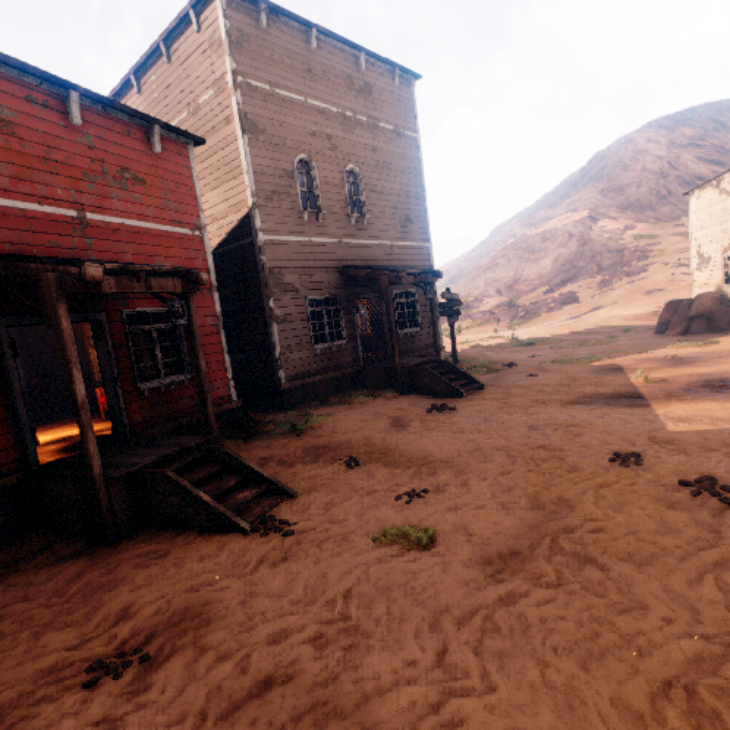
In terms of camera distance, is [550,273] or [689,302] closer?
[689,302]

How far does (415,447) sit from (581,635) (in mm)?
5524

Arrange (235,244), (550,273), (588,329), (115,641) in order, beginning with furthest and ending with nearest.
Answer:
1. (550,273)
2. (588,329)
3. (235,244)
4. (115,641)

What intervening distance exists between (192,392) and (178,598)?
20.5ft

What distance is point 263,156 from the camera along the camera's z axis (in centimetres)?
1289

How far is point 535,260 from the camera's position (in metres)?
54.8

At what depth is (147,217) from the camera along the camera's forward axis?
31.8 feet

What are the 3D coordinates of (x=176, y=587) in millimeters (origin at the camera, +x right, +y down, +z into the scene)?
(-1990, 2358, 4935)

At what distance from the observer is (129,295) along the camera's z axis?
912 cm

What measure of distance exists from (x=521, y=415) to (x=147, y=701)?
8583mm

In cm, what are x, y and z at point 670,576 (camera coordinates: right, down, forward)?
(266, 184, 395)

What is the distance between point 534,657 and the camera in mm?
3284

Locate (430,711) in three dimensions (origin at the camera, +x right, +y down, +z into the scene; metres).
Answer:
(0.43, 2.26, 2.97)

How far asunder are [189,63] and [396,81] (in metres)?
7.17

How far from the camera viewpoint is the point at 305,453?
8879mm

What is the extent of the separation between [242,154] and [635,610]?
41.8 ft

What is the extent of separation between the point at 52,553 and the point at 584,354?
18626 millimetres

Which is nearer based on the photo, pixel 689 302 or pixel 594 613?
pixel 594 613

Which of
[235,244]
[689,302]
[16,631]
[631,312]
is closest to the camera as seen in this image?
[16,631]

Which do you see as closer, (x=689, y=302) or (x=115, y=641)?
(x=115, y=641)

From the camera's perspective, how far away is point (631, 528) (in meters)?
4.82

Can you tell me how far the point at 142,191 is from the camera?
964 centimetres

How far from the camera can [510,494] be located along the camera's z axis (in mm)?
6091
